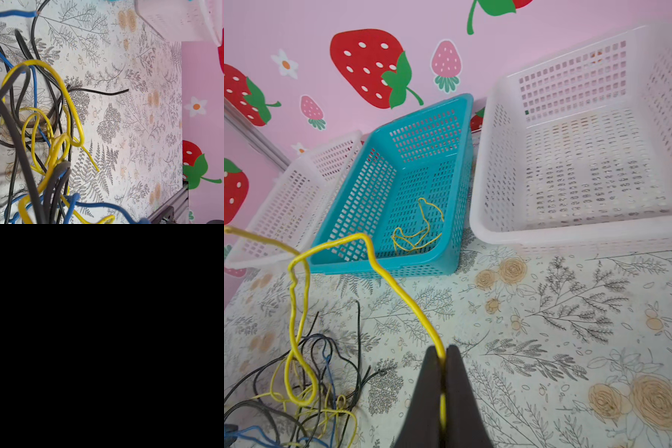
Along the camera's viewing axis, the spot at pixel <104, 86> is twelve inches out.
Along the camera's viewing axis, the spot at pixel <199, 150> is thirty inches out.
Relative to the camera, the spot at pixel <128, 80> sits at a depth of fifteen inches.
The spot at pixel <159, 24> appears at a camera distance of eighteen inches.
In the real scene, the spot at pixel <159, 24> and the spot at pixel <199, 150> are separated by eighteen inches, point to point.
